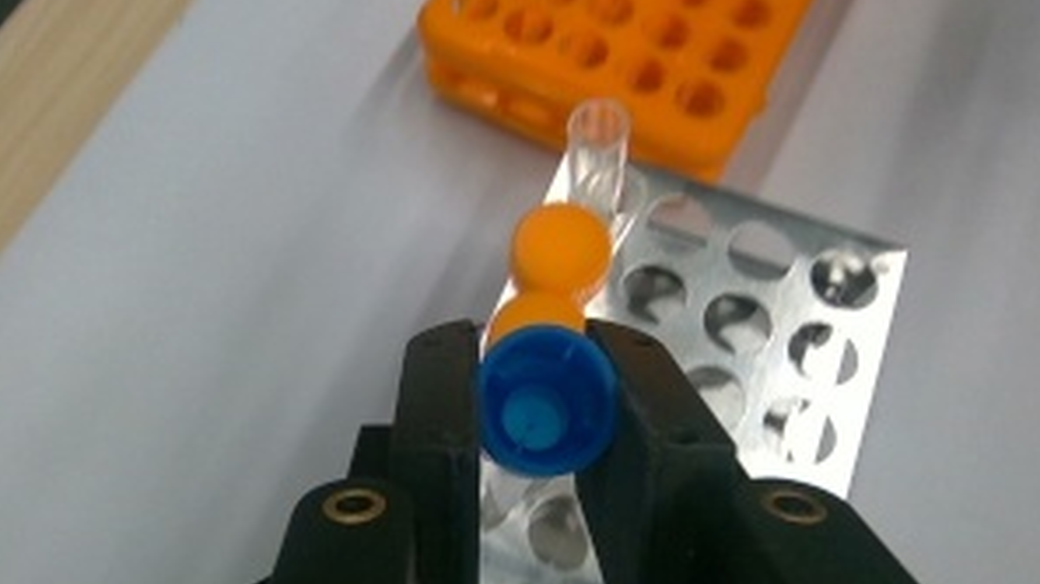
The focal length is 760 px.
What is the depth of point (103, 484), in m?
0.27
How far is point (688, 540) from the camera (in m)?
0.08
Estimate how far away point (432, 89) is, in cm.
32.6
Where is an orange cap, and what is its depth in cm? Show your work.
Position in the image: (565, 239)
Edges: (512, 241), (608, 260)
Apparent size = sqrt((608 - 512)**2 + (260 - 241)**2) = 98 px
True size ~ 1.9 cm
Depth = focal length * true size / apparent size = 760 * 1.9 / 98 = 14.7 cm
